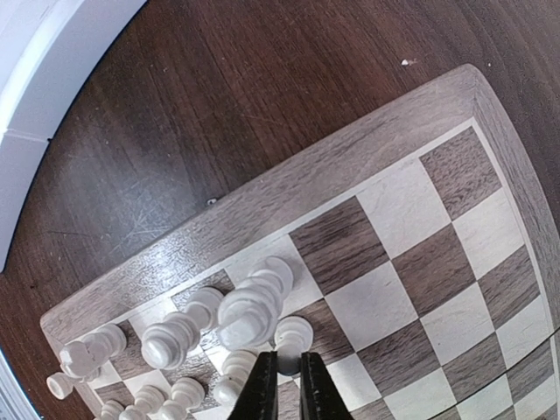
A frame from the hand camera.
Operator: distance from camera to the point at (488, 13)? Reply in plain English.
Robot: Maybe 12.5 cm.
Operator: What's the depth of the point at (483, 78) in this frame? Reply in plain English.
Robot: Roughly 10.5 cm.
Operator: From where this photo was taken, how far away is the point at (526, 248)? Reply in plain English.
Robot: Close to 10.4 cm.
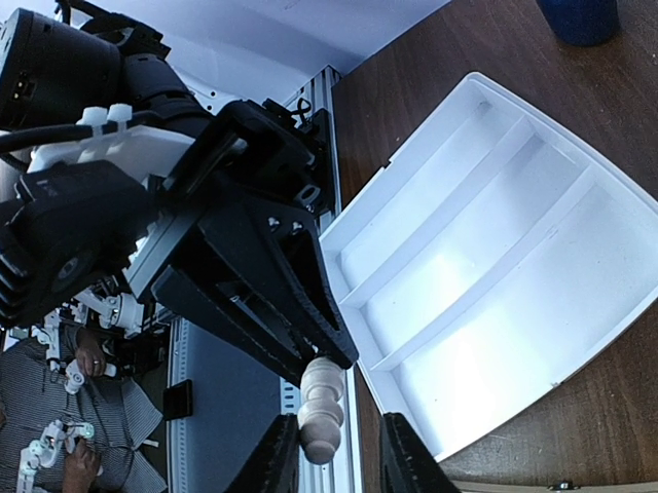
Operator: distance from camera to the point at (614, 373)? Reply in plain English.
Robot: Maybe 18.5 cm.
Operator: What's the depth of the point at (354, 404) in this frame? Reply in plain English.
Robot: Roughly 34.6 cm.
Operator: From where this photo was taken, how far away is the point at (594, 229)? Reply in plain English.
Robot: Close to 22.4 cm.
